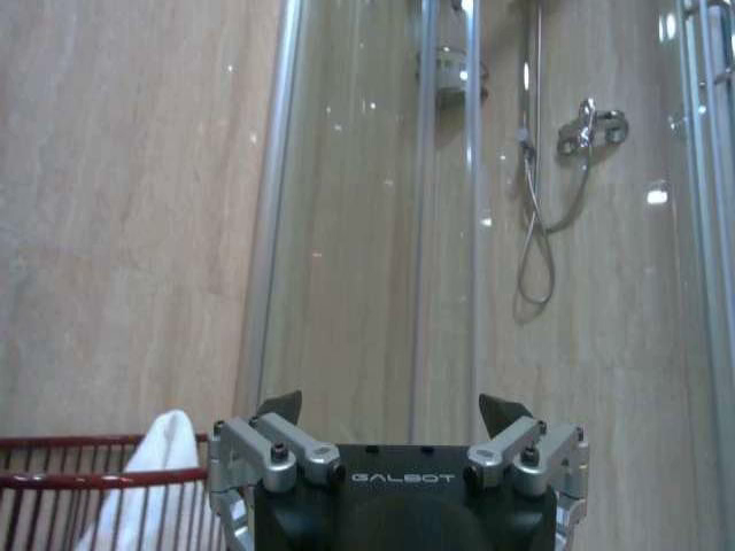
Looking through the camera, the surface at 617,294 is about 1186 millimetres away.
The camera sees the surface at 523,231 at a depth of 1383 millimetres.
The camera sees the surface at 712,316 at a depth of 987 millimetres.
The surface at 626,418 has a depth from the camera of 1108 millimetres.
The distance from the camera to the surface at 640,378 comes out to 1111 millimetres.
